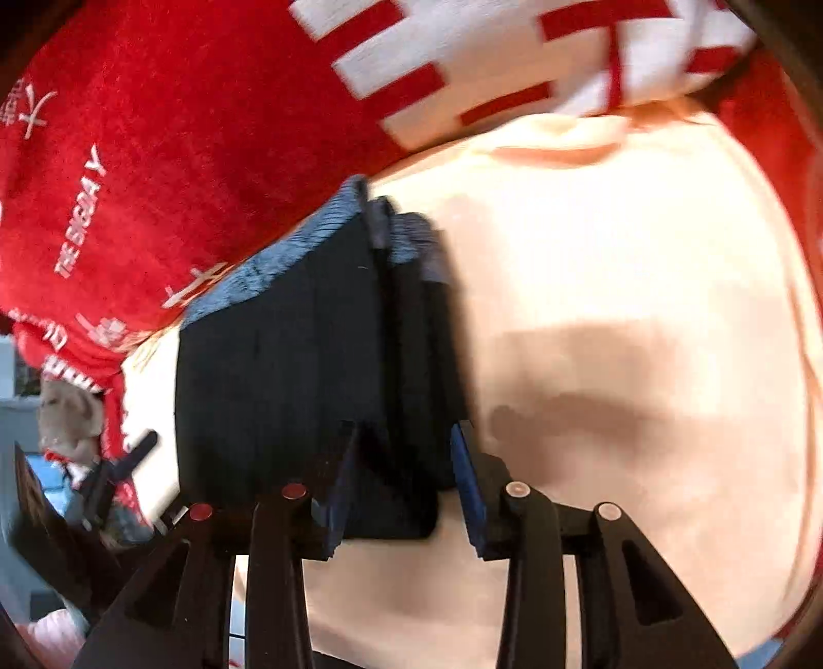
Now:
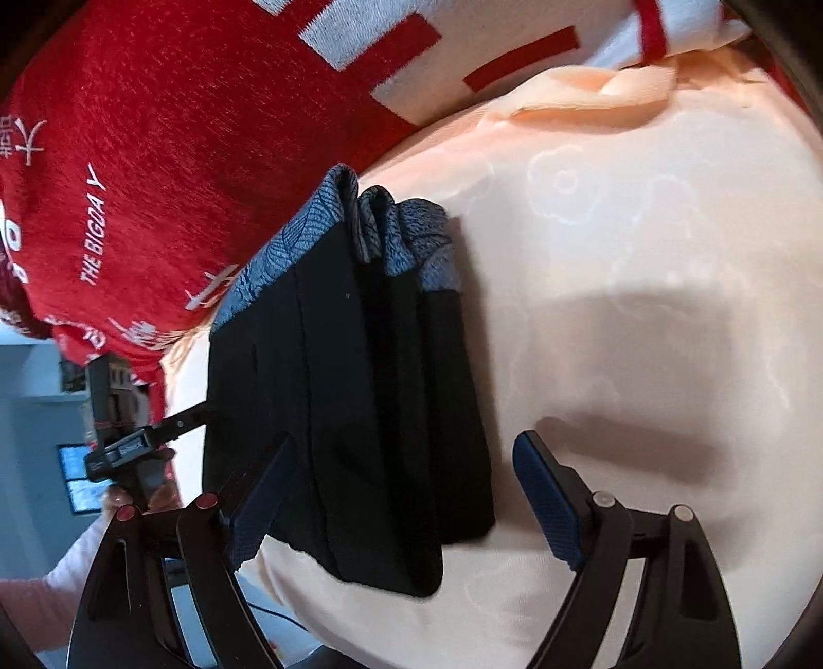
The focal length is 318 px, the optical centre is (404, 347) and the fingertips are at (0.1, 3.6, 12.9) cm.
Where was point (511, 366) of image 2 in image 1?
[487, 357]
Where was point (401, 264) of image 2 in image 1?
[408, 253]
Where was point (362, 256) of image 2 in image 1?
[377, 244]
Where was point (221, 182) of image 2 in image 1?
[231, 182]
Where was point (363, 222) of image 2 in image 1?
[377, 219]
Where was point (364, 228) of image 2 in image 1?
[378, 224]
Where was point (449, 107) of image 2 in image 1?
[440, 138]
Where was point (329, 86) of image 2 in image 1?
[351, 110]
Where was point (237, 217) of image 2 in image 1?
[239, 217]
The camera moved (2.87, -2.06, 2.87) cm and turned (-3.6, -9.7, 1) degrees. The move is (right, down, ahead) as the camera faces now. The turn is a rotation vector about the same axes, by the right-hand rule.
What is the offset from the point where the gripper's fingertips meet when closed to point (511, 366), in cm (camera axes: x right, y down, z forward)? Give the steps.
Same point in image 1: (487, 357)
Lens distortion: small
With the camera's turn undone = (487, 357) rotated by (3.6, 9.7, -1) degrees = (548, 335)
Shift in x = 548 - 511 = 37 px
Pixels from centre = 548 - 404 = 144 px
Depth = (focal length * move right - pixels from centre * move ahead) / shift = (318 * 2.87 - 144 * 2.87) / 37 = (912.66 - 413.28) / 37 = 499.38 / 37 = 13.5 cm
Right of the camera ~ 4.7 cm
Down from the camera ~ 0.8 cm
From the fingertips = (right, down, depth) - fingertips = (4.7, 0.8, 13.5) - (0.1, 3.6, 12.9) = (4.6, -2.8, 0.6) cm
Would the fingertips close on that exact spot? no
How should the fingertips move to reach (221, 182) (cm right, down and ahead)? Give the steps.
Same point in image 1: (231, 182)
Lens distortion: large, but it mostly cancels out here
With the camera's turn undone = (231, 182) rotated by (3.6, 9.7, -1) degrees = (288, 172)
Shift in x = 288 - 221 = 67 px
Pixels from centre = 288 - 404 = -116 px
Depth = (focal length * move right - pixels from centre * move ahead) / shift = (318 * 2.87 - (-116) * 2.87) / 67 = (912.66 - (-332.92)) / 67 = 1245.58 / 67 = 18.6 cm
Right of the camera ~ -13.7 cm
Down from the camera ~ -12.3 cm
From the fingertips = (right, down, depth) - fingertips = (-13.7, -12.3, 18.6) - (0.1, 3.6, 12.9) = (-13.8, -15.9, 5.7) cm
Would the fingertips close on that exact spot? no
